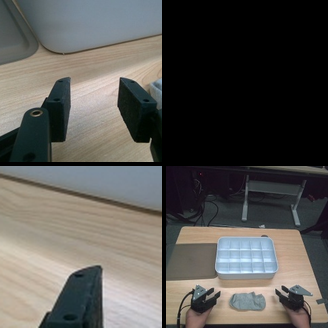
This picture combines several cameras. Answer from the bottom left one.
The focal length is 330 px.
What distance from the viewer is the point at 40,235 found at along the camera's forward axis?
18.2 centimetres

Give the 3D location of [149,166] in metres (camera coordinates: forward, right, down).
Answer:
(0.154, 0.031, -0.037)

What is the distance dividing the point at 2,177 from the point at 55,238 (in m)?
0.07

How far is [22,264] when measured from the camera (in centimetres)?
17.0

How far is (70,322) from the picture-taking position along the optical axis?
0.07 meters

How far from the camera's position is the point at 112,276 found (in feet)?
0.50

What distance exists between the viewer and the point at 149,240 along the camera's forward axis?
0.541 ft

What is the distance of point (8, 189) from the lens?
21.7cm

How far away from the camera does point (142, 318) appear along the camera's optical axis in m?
0.14

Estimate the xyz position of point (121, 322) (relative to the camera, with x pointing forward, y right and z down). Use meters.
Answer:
(0.135, 0.017, 0.031)

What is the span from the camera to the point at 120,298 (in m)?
0.14

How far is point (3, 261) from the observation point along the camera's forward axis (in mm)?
174

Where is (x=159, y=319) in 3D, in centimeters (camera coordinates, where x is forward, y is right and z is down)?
(13.2, 3.3, 3.0)
